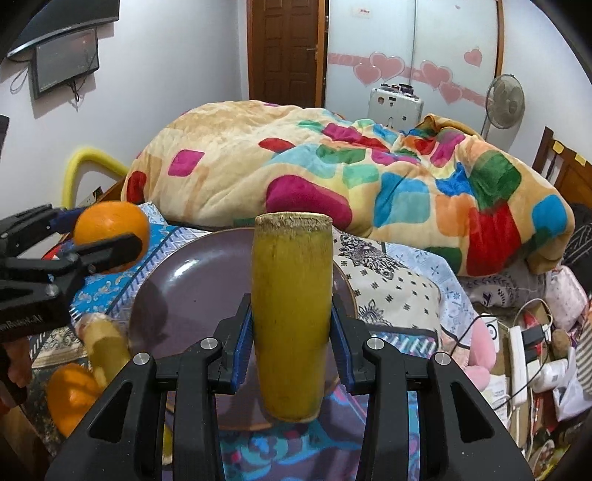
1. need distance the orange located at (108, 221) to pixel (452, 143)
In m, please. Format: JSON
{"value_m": 0.785}
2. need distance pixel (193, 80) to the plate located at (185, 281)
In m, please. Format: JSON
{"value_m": 2.024}
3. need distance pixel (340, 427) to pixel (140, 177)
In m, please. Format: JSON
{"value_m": 0.722}
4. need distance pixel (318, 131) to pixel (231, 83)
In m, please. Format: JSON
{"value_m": 2.037}
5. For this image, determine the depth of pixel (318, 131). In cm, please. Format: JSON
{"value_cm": 69.7}
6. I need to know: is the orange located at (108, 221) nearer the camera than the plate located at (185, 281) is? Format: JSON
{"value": true}
